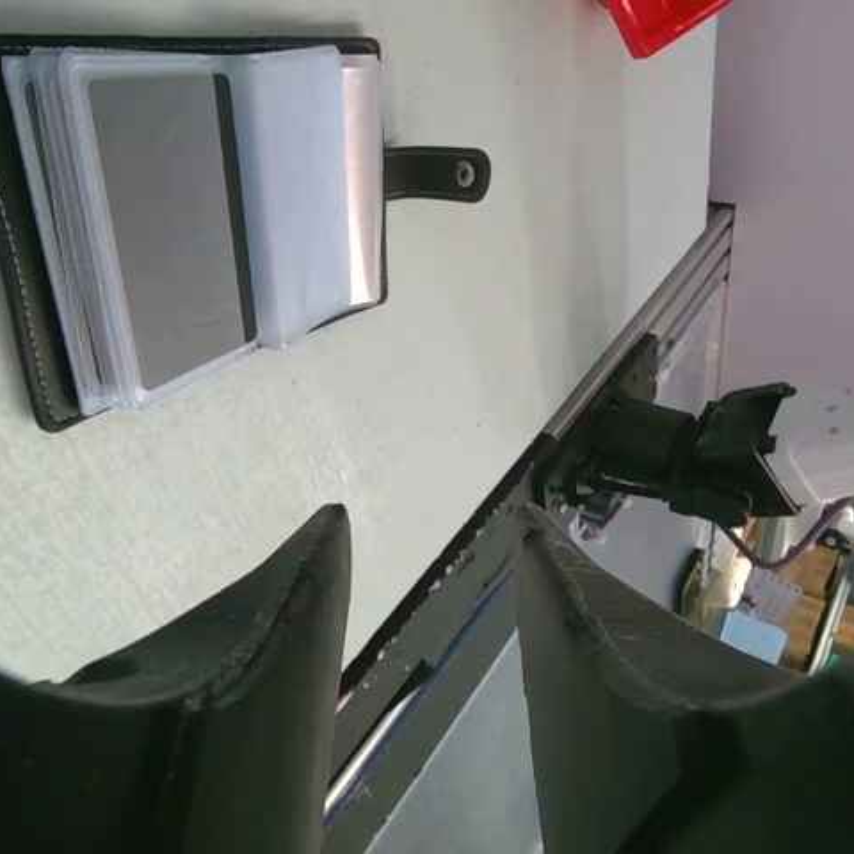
Input: If this photo were rotated 180 degrees, would the grey credit card seen at (164, 120) end up left of centre?
(1) yes (2) no
Output: 2
Input: Moving the grey credit card seen at (164, 120) which way, left or right, would make it less off-centre in the picture?
(1) left (2) right
Output: 2
